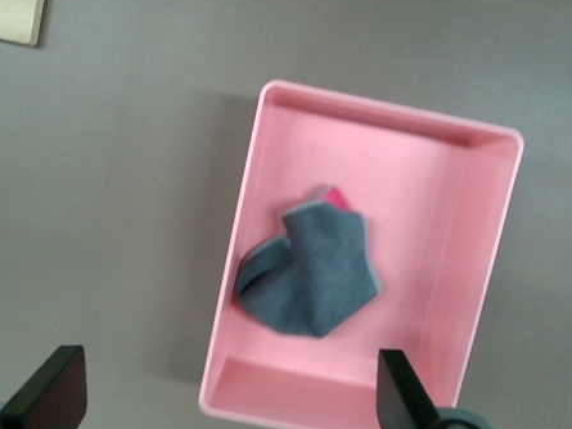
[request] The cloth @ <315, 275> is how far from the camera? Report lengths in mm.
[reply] Approximately 540 millimeters.
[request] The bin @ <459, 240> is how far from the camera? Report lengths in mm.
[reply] Approximately 540 millimeters.
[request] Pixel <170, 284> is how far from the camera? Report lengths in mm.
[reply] Approximately 572 millimeters.
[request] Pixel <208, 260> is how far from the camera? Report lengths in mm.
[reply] Approximately 569 millimeters.
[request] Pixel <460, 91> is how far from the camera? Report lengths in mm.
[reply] Approximately 541 millimeters.
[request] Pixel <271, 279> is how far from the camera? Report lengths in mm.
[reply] Approximately 552 millimeters.
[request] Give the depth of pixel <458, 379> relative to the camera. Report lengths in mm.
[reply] Approximately 486 millimeters.
